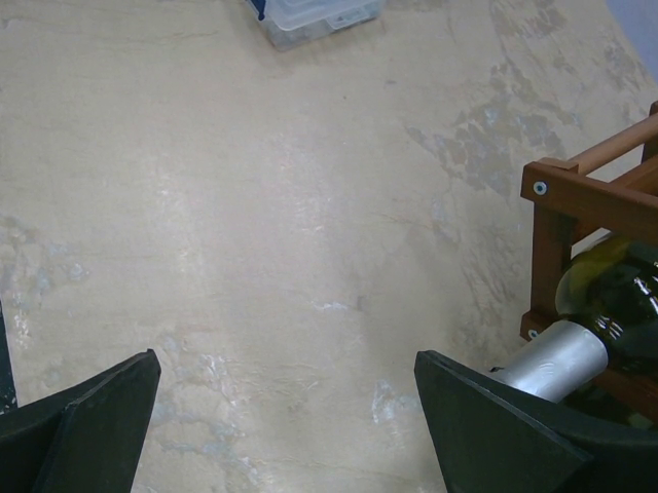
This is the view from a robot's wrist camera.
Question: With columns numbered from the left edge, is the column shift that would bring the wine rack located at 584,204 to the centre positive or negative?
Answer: negative

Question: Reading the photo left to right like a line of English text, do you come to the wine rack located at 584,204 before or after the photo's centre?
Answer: after

